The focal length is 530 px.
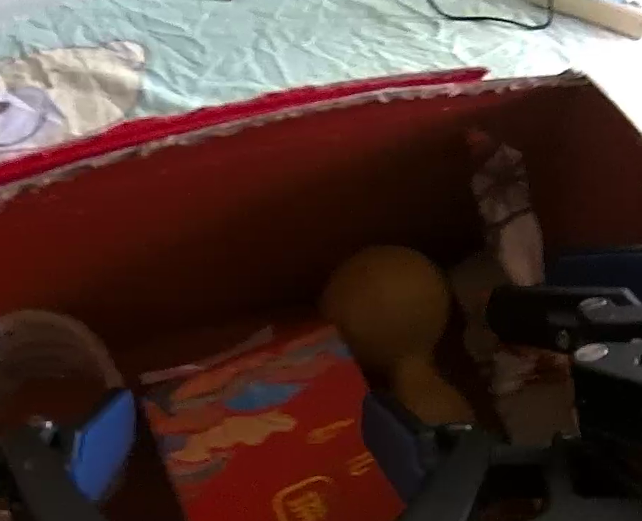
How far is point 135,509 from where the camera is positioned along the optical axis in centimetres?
18.5

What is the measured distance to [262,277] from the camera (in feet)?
0.745

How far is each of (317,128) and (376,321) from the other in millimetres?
85

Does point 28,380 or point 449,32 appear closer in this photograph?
point 28,380

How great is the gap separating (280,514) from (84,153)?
0.440 ft

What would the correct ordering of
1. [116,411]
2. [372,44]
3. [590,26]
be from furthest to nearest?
1. [590,26]
2. [372,44]
3. [116,411]

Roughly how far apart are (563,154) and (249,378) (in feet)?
0.550

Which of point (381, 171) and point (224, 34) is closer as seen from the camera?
point (381, 171)

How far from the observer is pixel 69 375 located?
0.744ft

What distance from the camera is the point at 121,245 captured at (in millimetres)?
175

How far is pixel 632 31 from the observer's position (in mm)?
498

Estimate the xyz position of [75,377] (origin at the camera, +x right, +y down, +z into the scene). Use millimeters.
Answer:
(-115, 56, 227)

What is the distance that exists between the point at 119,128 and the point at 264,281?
0.338ft

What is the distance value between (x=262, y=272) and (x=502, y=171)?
11.1 cm

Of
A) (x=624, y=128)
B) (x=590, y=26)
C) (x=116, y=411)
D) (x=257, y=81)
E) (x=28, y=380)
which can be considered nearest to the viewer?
(x=116, y=411)

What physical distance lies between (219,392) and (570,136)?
18.3cm

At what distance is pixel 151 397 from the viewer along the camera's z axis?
0.613ft

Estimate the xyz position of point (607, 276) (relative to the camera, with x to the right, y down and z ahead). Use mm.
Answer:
(94, 5, 155)

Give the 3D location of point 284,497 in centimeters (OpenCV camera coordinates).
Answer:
(-1.1, 8.2, 17.1)

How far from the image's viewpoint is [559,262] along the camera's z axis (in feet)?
0.569

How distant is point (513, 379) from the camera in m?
0.227

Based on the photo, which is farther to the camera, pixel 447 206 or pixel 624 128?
pixel 447 206

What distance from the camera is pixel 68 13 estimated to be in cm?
41.5
